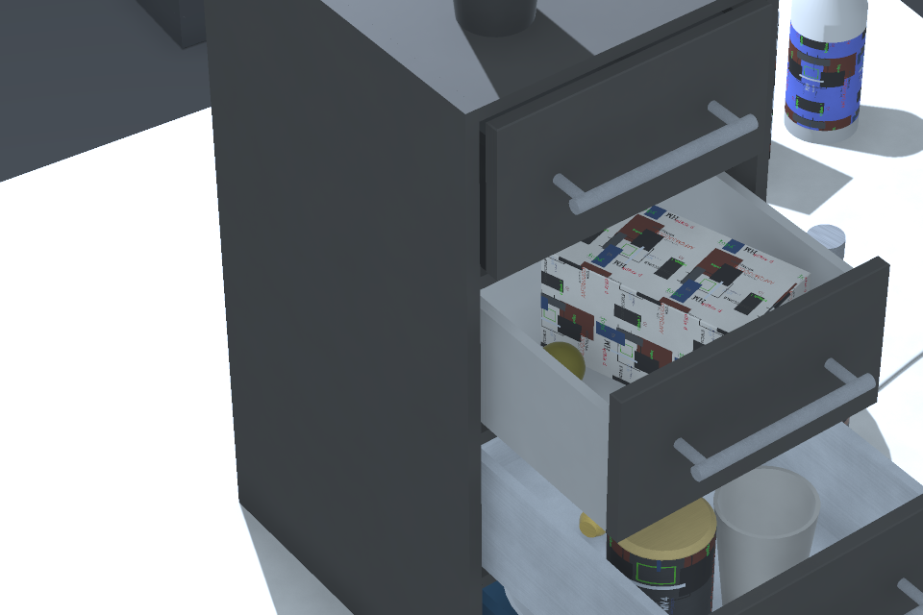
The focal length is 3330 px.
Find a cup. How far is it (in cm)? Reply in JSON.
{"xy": [762, 527], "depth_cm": 231.7}
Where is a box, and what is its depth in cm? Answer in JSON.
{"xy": [657, 292], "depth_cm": 224.7}
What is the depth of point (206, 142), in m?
3.01
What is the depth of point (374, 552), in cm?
246.9
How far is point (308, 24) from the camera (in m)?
2.22
